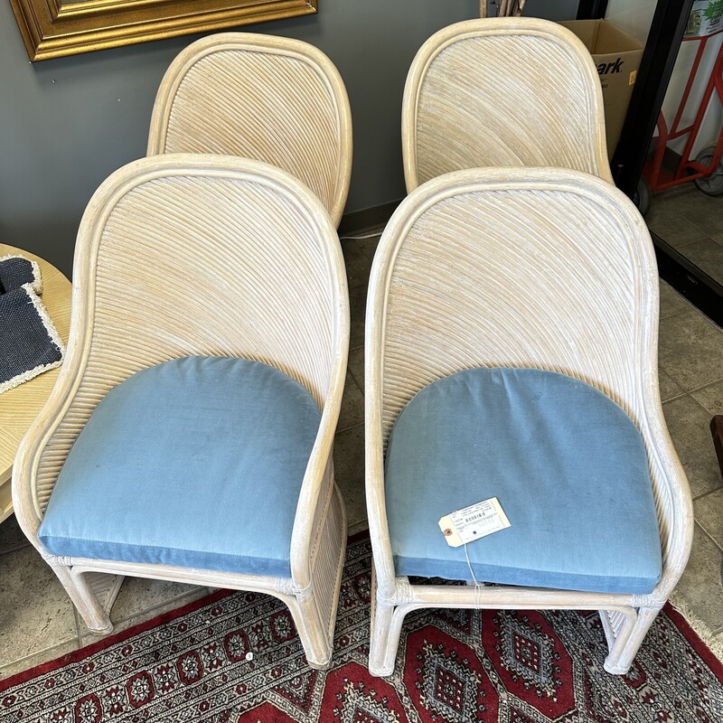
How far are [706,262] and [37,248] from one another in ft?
6.92

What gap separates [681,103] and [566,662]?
1768mm

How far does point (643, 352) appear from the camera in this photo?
1.17 meters

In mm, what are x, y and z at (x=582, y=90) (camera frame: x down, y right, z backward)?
(-674, 551, -1634)

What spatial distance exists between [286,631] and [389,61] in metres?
1.69

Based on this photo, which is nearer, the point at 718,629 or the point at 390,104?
the point at 718,629

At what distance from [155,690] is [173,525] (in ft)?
1.46

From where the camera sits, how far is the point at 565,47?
162cm

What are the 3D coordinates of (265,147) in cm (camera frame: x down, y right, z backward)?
(-57, -26, -174)

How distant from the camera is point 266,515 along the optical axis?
3.67 ft

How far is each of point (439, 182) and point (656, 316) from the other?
1.47ft

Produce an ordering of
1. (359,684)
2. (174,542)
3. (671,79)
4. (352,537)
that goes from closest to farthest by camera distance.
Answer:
(174,542)
(359,684)
(352,537)
(671,79)

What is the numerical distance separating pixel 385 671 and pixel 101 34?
1.66 m

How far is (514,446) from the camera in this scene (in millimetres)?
1219

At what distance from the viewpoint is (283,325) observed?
1329 mm

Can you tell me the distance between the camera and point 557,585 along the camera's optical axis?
1095 mm

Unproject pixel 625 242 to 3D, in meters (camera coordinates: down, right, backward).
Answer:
(-0.21, 0.47, -1.16)

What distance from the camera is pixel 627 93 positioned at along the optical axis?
84.0 inches

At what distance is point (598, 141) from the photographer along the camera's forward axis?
164 centimetres

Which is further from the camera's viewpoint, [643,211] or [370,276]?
[643,211]

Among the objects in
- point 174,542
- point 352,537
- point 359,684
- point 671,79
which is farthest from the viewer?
point 671,79

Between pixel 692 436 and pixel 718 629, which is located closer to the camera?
pixel 718 629

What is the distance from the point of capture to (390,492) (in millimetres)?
1170
